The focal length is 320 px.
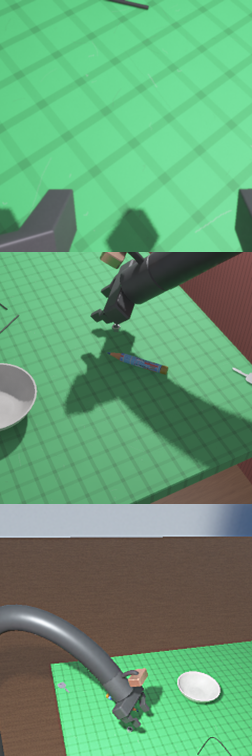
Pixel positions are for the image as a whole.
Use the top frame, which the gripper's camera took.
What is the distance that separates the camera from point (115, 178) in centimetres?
19.7

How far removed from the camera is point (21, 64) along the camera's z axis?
0.239 metres

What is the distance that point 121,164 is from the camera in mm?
201

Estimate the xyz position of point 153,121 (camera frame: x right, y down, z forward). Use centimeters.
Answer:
(1.9, -0.3, 21.5)

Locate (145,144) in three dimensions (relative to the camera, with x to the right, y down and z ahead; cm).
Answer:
(1.3, 1.2, 20.7)

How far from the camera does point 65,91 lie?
0.228m

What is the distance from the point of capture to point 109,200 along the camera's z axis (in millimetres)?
191

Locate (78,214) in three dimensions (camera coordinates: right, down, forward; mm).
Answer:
(-27, 51, 188)

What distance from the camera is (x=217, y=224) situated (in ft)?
0.599

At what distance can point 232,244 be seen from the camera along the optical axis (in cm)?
17.7

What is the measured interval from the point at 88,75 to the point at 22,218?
0.105 metres

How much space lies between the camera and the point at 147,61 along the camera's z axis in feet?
0.783

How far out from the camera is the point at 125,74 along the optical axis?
0.234 m
